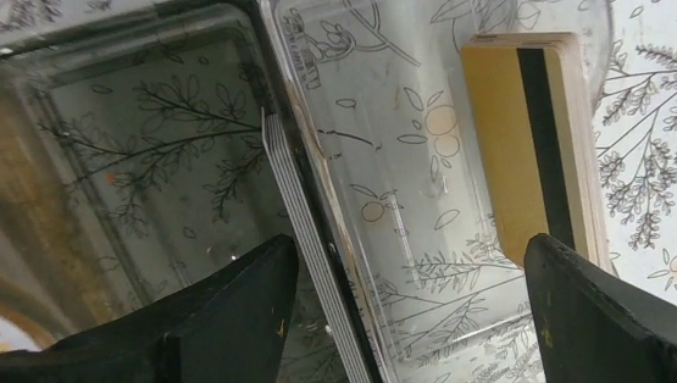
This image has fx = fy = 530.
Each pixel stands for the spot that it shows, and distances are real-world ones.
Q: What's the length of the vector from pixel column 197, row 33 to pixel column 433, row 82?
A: Approx. 0.080 m
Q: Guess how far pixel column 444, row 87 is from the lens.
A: Approx. 0.187 m
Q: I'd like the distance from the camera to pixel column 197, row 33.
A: Approx. 0.173 m
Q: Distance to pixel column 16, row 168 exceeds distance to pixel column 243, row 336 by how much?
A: Approx. 0.071 m
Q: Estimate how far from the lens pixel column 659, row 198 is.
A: Approx. 0.212 m
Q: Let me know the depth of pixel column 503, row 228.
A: Approx. 0.201 m
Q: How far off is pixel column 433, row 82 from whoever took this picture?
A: Approx. 0.186 m
